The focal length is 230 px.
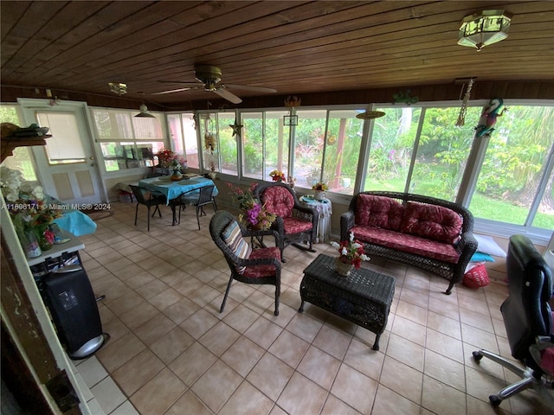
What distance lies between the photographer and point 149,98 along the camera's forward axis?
5.14m

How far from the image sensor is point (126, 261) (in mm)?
2996

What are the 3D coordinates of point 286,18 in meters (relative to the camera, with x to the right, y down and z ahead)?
(0.05, -0.98, 1.18)

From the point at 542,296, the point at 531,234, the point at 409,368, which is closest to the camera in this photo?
the point at 542,296

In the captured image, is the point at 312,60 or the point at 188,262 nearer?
the point at 312,60

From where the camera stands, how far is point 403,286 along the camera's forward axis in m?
2.66

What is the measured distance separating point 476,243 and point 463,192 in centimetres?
86

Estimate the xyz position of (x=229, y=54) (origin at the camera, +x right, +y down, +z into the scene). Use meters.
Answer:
(-0.37, -1.20, 1.77)

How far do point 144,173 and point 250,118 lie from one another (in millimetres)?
3239

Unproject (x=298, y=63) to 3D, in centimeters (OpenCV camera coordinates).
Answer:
(19, -126, 199)

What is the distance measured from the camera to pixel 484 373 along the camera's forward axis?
1717mm

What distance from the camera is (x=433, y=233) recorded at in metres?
2.83

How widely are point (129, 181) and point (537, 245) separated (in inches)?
286

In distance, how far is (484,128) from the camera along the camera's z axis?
103 inches

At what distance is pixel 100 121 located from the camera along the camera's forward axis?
15.9 feet

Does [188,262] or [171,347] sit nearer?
[171,347]

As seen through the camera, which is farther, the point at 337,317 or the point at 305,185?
the point at 305,185

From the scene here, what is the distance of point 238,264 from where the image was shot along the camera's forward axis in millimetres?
2012

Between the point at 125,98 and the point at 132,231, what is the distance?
315cm

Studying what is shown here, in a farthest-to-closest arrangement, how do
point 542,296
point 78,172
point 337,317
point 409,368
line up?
1. point 78,172
2. point 337,317
3. point 409,368
4. point 542,296

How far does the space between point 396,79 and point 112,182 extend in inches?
230

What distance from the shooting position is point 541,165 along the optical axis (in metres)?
2.53

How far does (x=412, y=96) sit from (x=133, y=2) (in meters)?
3.10
